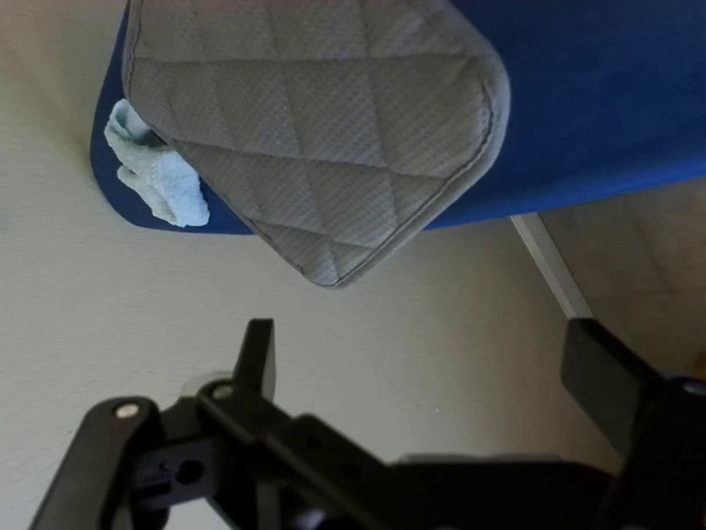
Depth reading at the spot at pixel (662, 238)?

~1.34 m

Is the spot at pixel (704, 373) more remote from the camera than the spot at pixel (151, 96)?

Yes

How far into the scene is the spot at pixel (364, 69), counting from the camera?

~0.25 m

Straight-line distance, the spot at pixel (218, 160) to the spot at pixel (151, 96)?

~0.06 m

